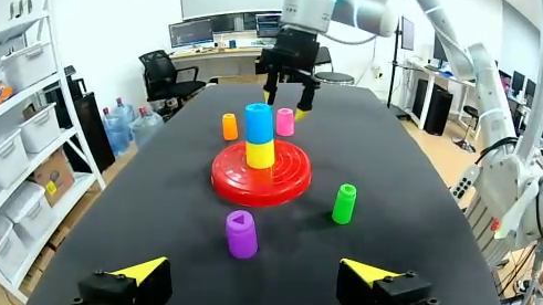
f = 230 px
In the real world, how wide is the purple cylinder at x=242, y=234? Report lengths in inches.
1.4 inches
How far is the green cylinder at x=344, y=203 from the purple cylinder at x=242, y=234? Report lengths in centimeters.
13.9 centimeters
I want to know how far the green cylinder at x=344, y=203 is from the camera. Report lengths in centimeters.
28.8 centimeters
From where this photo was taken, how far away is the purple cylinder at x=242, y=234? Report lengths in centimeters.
25.4 centimeters
